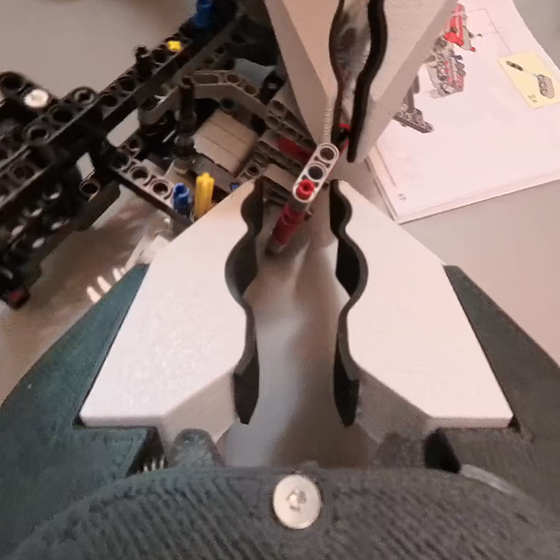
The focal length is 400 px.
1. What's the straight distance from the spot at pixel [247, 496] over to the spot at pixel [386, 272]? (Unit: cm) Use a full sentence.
Taking depth into account, the spot at pixel [247, 496] and the spot at pixel [386, 272] are 5.4 cm apart.
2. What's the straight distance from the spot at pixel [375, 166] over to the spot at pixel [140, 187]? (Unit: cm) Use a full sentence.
Taking depth into account, the spot at pixel [375, 166] and the spot at pixel [140, 187] are 10.8 cm apart.
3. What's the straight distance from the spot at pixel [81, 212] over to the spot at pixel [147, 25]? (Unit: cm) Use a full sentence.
Taking depth into account, the spot at pixel [81, 212] and the spot at pixel [147, 25] are 13.8 cm apart.
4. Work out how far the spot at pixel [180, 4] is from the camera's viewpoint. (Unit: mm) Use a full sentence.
Seen from the camera, the spot at pixel [180, 4] lies at a depth of 211 mm.
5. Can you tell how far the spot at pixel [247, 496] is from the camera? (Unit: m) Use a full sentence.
The distance between the lens and the spot at pixel [247, 496] is 0.055 m.
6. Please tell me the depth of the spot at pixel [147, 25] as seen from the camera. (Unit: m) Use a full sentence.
In this image, the depth of the spot at pixel [147, 25] is roughly 0.206 m.
